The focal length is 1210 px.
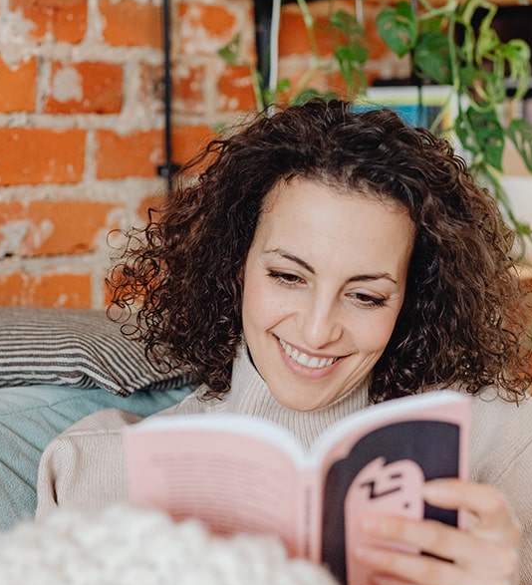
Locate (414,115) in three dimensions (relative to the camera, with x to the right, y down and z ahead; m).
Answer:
(0.24, -0.29, 1.97)

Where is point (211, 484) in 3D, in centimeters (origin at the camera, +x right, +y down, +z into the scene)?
(-4, 13, 81)

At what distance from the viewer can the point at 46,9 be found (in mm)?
1643

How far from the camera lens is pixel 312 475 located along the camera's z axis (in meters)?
0.75

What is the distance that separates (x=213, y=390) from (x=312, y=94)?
1.78ft

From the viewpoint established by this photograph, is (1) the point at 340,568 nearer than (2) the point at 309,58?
Yes

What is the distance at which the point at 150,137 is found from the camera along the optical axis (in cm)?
183

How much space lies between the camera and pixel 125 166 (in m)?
1.79

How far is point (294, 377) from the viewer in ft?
3.89

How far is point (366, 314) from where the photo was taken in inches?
45.8

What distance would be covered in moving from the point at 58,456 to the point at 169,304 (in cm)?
27

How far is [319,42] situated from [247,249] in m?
0.86

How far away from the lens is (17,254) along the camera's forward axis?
5.39ft

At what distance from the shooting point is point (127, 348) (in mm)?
1389

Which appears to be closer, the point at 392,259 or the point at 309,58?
the point at 392,259

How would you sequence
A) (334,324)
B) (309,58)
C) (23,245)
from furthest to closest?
1. (309,58)
2. (23,245)
3. (334,324)

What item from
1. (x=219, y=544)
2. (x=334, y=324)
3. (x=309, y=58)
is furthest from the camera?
(x=309, y=58)

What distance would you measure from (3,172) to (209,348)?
1.43ft

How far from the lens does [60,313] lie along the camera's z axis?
1.46 meters

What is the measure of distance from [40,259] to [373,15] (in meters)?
0.83

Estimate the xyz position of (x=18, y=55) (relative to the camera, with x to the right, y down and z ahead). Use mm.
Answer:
(-326, -312, 1609)

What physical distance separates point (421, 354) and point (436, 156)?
8.3 inches

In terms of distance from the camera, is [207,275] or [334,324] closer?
[334,324]
